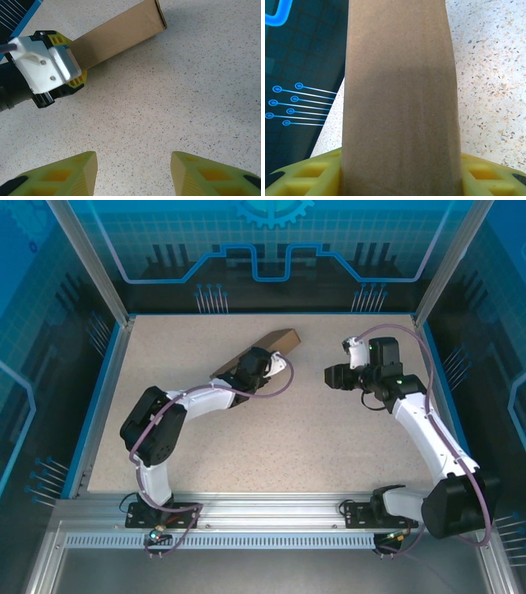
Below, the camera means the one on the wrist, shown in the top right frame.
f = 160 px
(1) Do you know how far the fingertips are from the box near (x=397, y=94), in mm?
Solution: 43 millimeters
